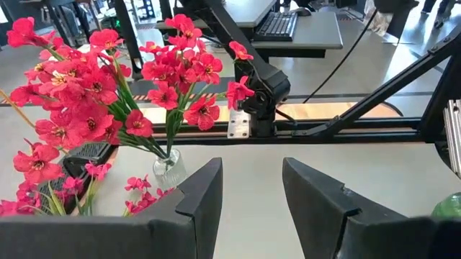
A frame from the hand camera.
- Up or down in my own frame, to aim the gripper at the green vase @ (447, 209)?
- down
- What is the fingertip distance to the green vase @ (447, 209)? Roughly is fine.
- 36 cm
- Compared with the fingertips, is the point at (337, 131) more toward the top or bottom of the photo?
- top
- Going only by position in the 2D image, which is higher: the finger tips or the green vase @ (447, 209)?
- the finger tips
